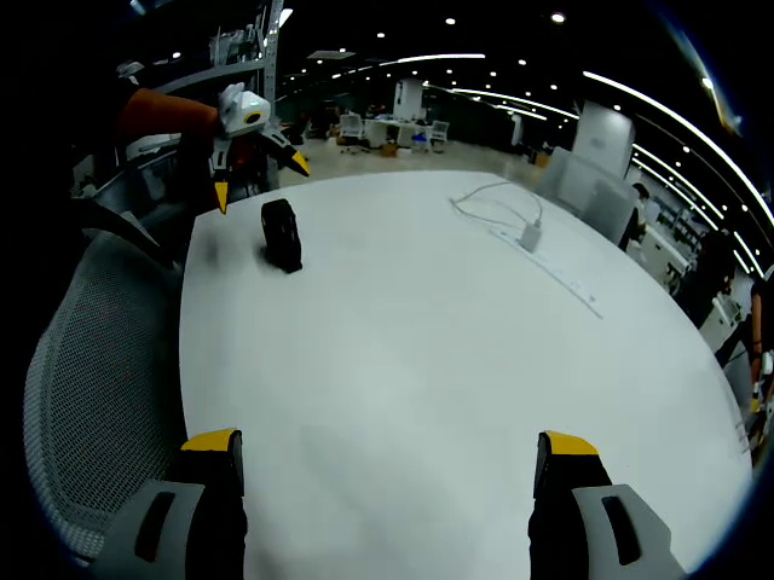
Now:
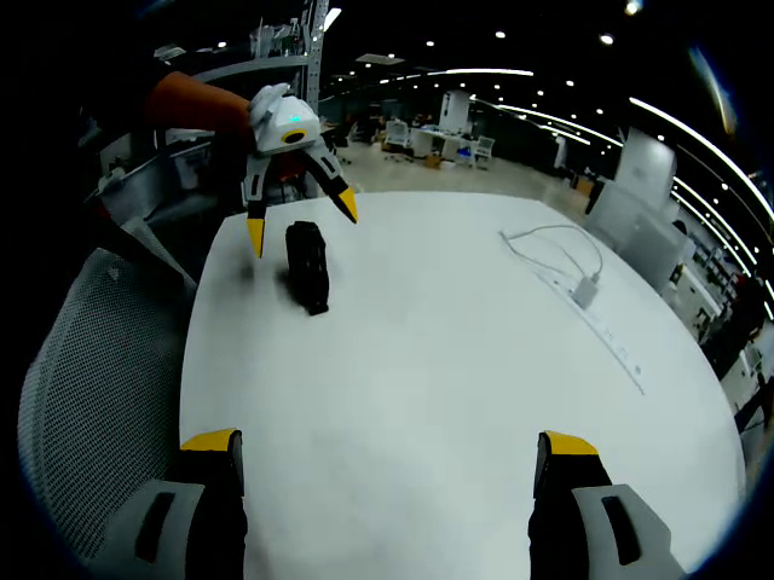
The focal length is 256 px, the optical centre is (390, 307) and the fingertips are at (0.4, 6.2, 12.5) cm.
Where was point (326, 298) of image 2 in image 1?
[299, 259]
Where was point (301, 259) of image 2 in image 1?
[277, 225]
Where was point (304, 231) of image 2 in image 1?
[276, 206]
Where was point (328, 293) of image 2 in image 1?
[301, 254]
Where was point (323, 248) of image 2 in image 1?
[294, 218]
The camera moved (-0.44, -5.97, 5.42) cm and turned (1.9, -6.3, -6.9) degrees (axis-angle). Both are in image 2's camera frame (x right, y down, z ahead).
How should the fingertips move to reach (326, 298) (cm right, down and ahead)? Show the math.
Match in image 1: (299, 259)
Lens distortion: too large to triangulate
Depth by eye ≈ 30.3 cm
Right of the camera ≈ -7.8 cm
Down from the camera ≈ -1.1 cm
From the fingertips = (right, down, depth) - fingertips = (-7.8, -1.1, 30.3) - (0.4, 6.2, 12.5) = (-8.2, -7.3, 17.8) cm
Would closing now pinch that exact spot? no
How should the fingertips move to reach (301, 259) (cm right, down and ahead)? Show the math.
Match in image 1: (277, 225)
Lens distortion: too large to triangulate
Depth by eye ≈ 28.0 cm
Right of the camera ≈ -10.3 cm
Down from the camera ≈ -5.6 cm
From the fingertips = (right, down, depth) - fingertips = (-10.3, -5.6, 28.0) - (0.4, 6.2, 12.5) = (-10.7, -11.8, 15.5) cm
Would closing now pinch that exact spot? no
